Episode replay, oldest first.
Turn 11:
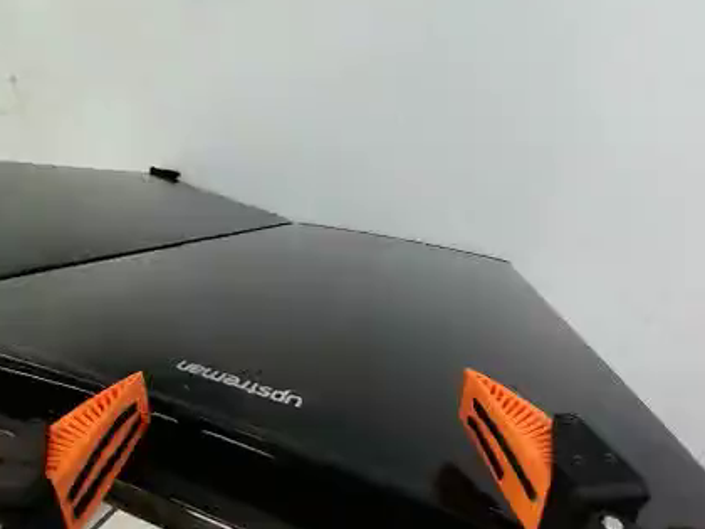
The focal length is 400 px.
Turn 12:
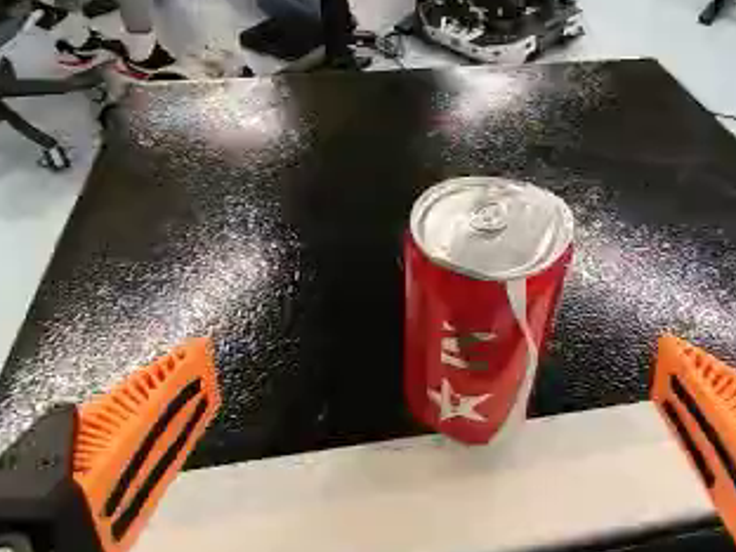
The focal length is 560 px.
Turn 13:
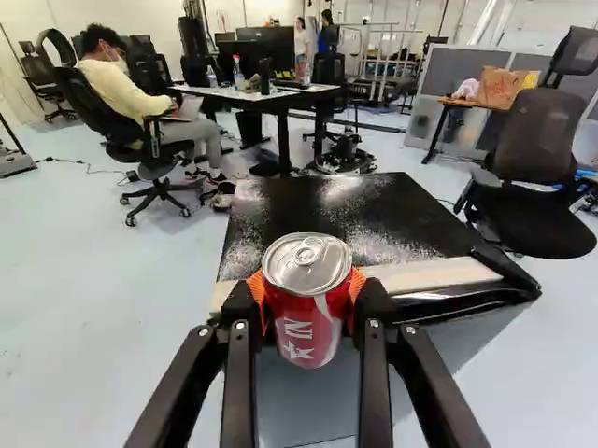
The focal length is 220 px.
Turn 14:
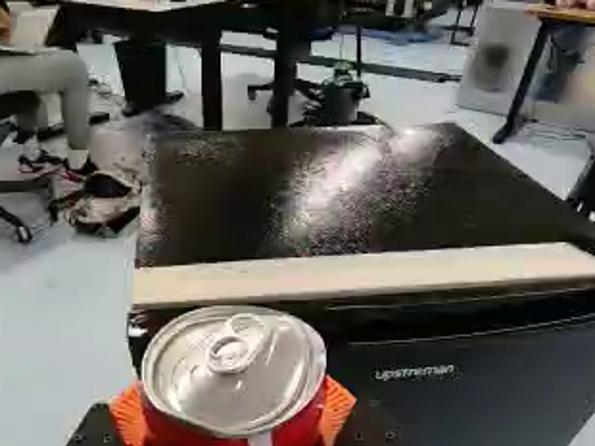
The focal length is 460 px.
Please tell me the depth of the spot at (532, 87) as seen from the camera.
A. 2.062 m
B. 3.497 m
B. 3.497 m
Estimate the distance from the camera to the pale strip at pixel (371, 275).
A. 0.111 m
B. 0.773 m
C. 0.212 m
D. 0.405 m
D. 0.405 m
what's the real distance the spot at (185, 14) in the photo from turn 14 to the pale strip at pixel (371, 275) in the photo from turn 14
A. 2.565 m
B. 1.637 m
B. 1.637 m
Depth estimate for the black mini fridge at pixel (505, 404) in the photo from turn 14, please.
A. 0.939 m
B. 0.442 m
B. 0.442 m
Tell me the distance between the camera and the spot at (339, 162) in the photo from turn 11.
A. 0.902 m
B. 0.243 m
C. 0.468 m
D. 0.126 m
A. 0.902 m
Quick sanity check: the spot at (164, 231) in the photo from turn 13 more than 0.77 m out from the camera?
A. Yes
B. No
A. Yes
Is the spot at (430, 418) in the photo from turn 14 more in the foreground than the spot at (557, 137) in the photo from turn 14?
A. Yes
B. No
A. Yes
